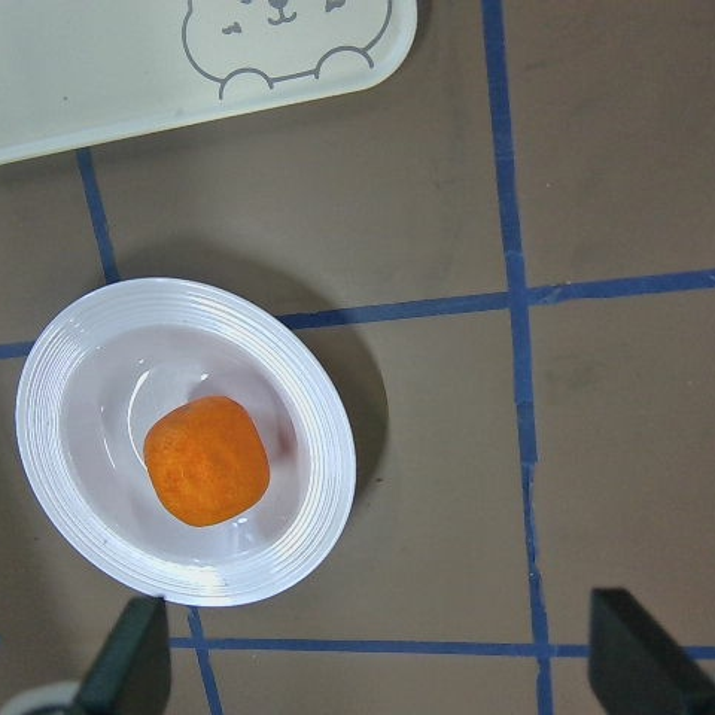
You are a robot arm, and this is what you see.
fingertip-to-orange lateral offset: 3.1 in to the left
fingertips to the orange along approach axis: 8.9 in
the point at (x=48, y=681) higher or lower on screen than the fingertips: lower
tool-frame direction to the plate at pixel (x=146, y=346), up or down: up
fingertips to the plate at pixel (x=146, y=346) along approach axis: 10.7 in
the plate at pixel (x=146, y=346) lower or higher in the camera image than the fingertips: higher
